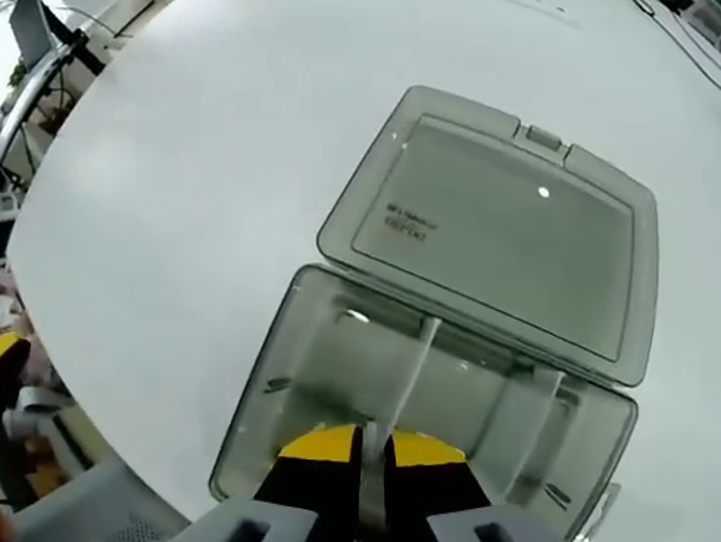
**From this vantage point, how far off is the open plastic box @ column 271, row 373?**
It's 4.8 in away.

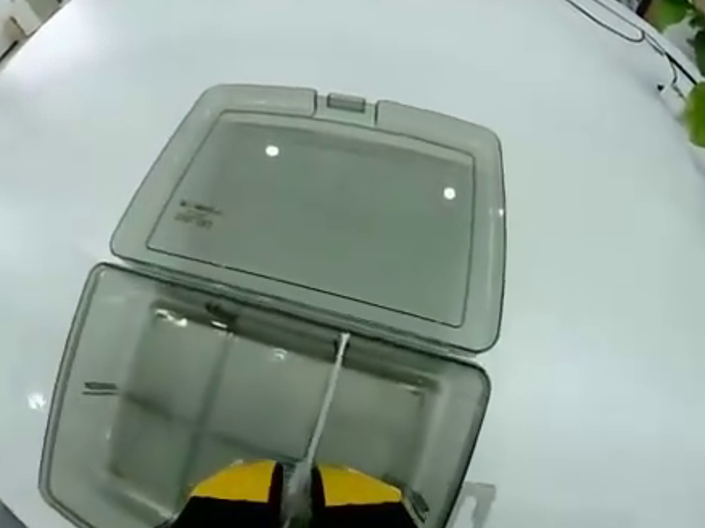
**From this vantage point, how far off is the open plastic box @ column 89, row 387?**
It's 4.3 in away.

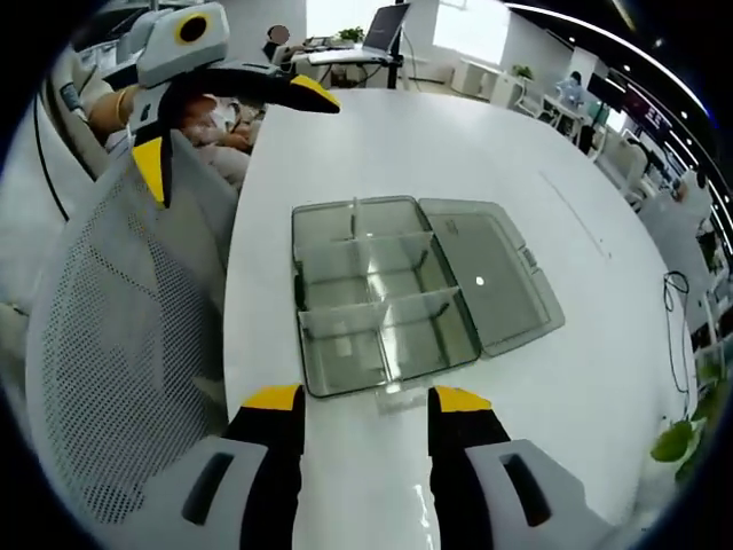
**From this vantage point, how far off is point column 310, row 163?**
It's 12.6 in away.

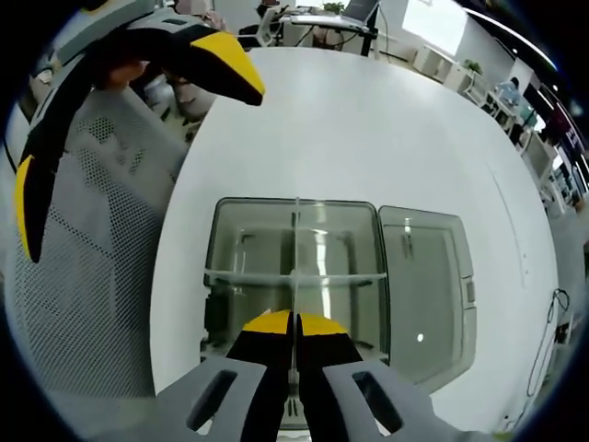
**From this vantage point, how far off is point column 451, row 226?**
It's 5.9 in away.

